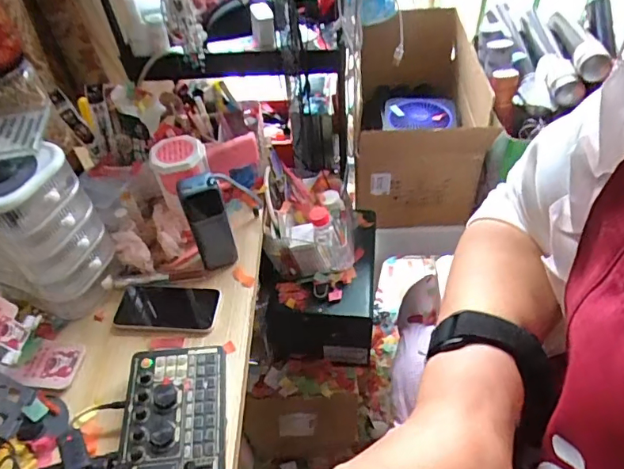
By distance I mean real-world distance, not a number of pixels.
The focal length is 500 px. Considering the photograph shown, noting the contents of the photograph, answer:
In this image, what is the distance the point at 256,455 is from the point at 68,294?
69.4cm

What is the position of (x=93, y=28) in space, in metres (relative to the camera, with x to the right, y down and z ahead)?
(-0.500, -0.469, 1.137)

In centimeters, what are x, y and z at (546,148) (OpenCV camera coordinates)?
(13.9, -5.1, 29.4)

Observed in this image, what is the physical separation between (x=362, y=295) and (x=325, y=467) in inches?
23.12

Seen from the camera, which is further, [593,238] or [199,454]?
[199,454]

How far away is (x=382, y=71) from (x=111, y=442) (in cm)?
90.5

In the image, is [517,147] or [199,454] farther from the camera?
[517,147]

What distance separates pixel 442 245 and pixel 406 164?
0.268 metres

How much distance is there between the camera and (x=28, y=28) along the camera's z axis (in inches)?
40.67

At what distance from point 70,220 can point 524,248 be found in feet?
1.837

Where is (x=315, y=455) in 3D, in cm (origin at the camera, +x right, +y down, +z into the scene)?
(0.9, 54.5, 122.8)

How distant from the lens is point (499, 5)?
1.124 m

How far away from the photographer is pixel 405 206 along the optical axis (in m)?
1.079

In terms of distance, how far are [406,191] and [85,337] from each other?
664 millimetres

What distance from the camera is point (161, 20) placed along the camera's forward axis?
34.56 inches

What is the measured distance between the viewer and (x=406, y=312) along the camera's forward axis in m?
1.007

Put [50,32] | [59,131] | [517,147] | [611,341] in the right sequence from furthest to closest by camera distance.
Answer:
[50,32], [517,147], [59,131], [611,341]

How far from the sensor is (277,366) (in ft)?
3.299

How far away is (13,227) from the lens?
1.951ft

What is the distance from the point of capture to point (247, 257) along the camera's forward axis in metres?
0.782

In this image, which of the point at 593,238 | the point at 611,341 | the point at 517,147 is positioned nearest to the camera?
the point at 611,341

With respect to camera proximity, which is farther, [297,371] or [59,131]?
[297,371]

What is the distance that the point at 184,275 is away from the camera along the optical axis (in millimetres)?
757
